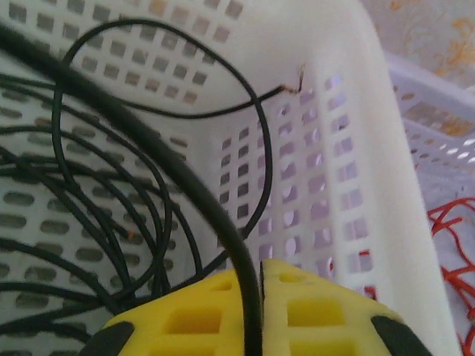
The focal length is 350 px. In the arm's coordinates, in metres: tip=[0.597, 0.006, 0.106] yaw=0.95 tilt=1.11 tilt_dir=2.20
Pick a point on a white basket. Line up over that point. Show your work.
White basket: at (269, 7)
Where the gripper would land: (169, 312)
Error right in the picture ≈ 0.003 m
Error up in the picture ≈ 0.115 m
Picture right, in the arm's axes = (cos(yaw), sin(yaw)) = (cos(0.95), sin(0.95)) = (0.582, 0.813)
Picture up, in the arm's axes = (-sin(yaw), cos(yaw)) = (-0.813, 0.582)
Move = error right × picture right + error up × picture up = 0.003 × (0.582, 0.813) + 0.115 × (-0.813, 0.582) = (-0.092, 0.069) m
Target = tip + move = (0.597, 0.006) + (-0.092, 0.069) = (0.505, 0.075) m
Distance to move = √((-0.092)² + 0.069²) = 0.115 m
Lined up before the move (within 0.02 m)? 0.115 ≥ 0.02, so no
